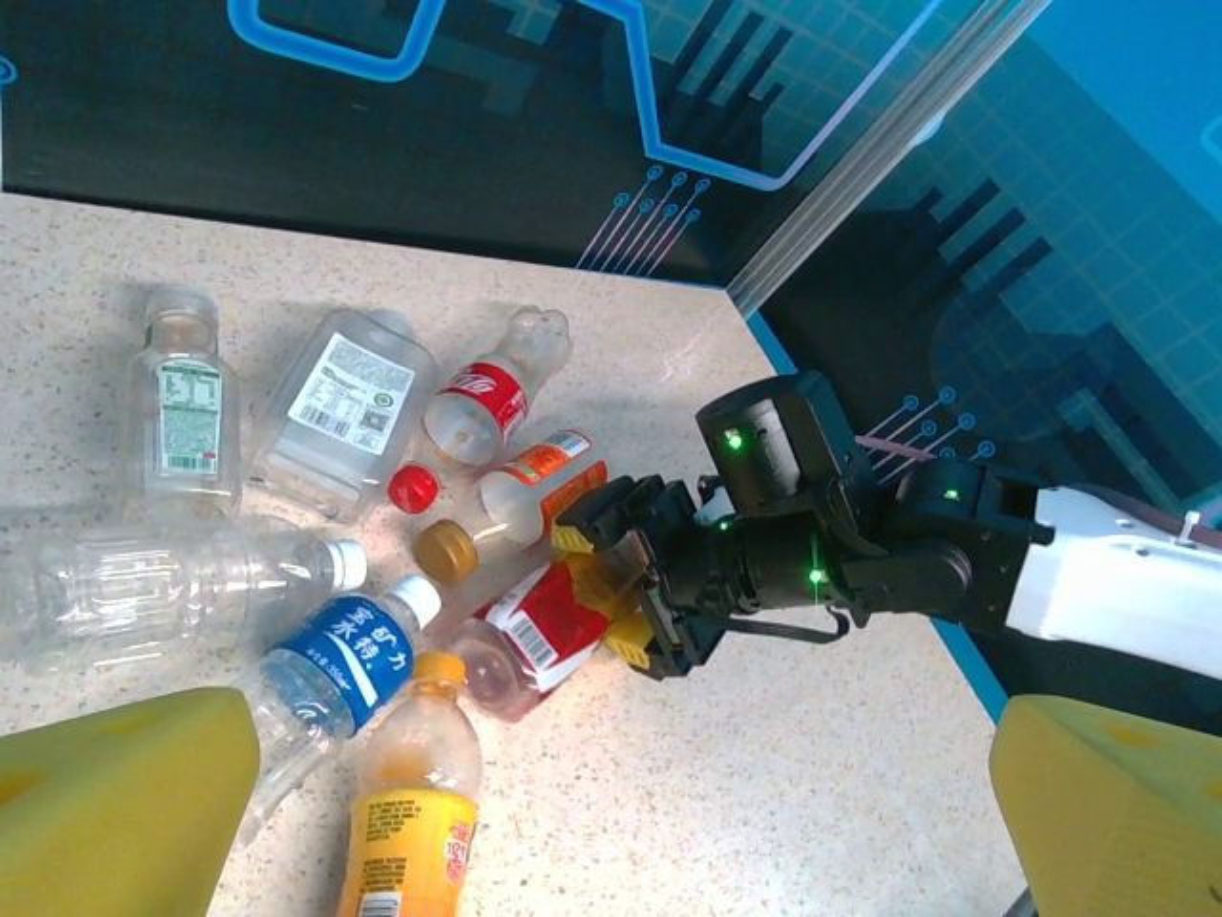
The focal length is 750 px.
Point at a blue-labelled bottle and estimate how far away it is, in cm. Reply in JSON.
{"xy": [319, 686], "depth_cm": 35.7}
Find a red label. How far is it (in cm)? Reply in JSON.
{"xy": [485, 383], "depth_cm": 53.5}
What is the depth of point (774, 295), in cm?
98.3
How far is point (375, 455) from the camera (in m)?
0.459
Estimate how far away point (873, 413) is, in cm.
89.1
